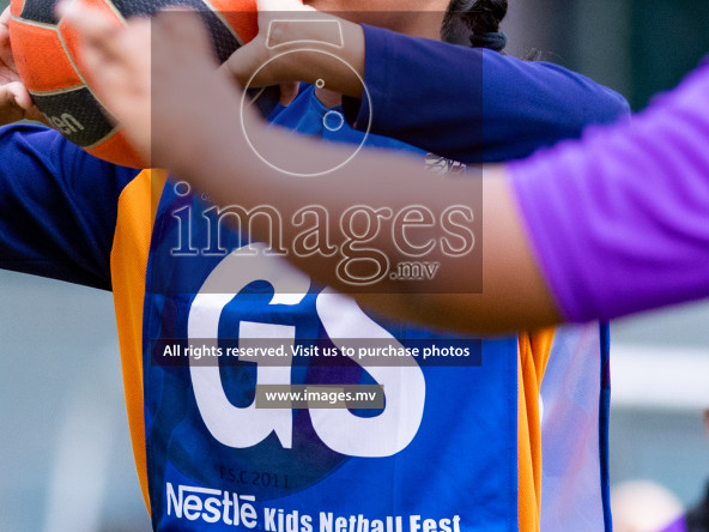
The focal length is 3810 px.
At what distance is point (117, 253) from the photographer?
5673mm

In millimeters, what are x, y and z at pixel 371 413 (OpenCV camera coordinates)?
(24, 204, 5254)

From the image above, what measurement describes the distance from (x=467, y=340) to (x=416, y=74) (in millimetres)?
991

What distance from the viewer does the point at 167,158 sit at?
11.6ft

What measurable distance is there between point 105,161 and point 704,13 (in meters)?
19.5

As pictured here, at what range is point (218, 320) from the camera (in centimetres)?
535

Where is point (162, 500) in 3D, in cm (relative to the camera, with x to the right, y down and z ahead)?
(-27, 33, 543)

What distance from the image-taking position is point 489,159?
486 centimetres

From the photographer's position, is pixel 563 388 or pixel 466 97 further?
pixel 563 388

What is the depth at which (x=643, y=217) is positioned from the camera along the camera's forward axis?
10.6ft

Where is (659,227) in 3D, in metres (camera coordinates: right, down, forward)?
(0.26, -0.03, 3.23)

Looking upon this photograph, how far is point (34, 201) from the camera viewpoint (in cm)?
577

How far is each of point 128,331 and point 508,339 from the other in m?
0.57

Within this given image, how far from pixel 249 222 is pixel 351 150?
15cm

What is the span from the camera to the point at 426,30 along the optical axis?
5.66 metres

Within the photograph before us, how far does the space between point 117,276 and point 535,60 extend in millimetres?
773

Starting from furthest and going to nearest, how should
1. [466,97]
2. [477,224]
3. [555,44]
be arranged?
1. [555,44]
2. [466,97]
3. [477,224]

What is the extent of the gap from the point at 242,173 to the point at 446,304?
0.23 meters

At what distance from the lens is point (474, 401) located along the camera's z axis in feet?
17.4

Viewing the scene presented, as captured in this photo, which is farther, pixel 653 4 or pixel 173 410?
pixel 653 4

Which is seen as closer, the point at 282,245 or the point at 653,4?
the point at 282,245

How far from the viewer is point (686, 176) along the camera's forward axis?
324cm

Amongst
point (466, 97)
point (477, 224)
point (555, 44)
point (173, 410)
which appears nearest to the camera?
point (477, 224)
